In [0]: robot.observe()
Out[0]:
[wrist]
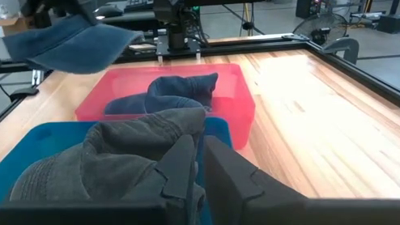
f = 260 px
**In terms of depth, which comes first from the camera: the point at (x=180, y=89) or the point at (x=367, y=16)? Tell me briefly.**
That would be the point at (x=180, y=89).

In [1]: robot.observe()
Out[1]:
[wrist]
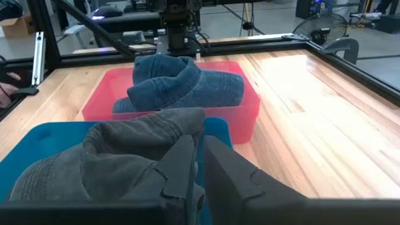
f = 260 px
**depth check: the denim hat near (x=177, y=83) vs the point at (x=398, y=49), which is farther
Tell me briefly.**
The point at (x=398, y=49), by depth.

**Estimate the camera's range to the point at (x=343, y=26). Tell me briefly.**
2920 mm or so.

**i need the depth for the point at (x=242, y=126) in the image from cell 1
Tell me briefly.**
Estimated at 372 mm.

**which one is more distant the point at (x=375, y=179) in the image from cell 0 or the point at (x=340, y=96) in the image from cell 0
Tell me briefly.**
Probably the point at (x=340, y=96) in the image from cell 0.

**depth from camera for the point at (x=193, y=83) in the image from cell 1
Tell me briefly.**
The point at (x=193, y=83) in the image from cell 1 sits about 398 mm away.

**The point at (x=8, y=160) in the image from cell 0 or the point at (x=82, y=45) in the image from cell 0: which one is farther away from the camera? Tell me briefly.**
The point at (x=82, y=45) in the image from cell 0 sits farther back.

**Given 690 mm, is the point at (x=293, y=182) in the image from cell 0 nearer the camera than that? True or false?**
true

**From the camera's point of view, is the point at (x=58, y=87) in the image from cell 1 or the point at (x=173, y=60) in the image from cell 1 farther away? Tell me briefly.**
the point at (x=58, y=87) in the image from cell 1

